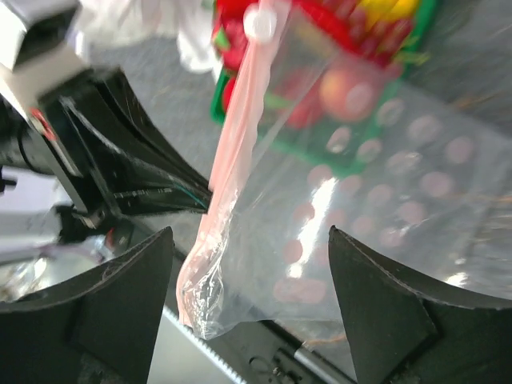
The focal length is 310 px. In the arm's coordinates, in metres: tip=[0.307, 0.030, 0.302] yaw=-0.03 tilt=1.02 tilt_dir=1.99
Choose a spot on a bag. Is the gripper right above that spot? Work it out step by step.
Bag: at (356, 152)
Going straight down, the gripper lands at: (387, 210)
Gap right in the image ≈ -0.037 m
Gap up in the image ≈ 0.075 m
Image right, in the arm's axes = (cos(yaw), sin(yaw)) = (cos(-0.03), sin(-0.03)) = (1.000, -0.030)
Image up, in the arm's axes = (-sin(yaw), cos(yaw)) = (0.030, 1.000)
Move = gap right × image right + gap up × image up = -0.037 × (1.000, -0.030) + 0.075 × (0.030, 1.000) = (-0.035, 0.076) m
Goal = tip + move = (0.307, 0.030) + (-0.035, 0.076) = (0.272, 0.106) m
Length of the move = √((-0.035)² + 0.076²) = 0.084 m
Lined up (within 0.02 m)? 0.084 ≥ 0.02, so no
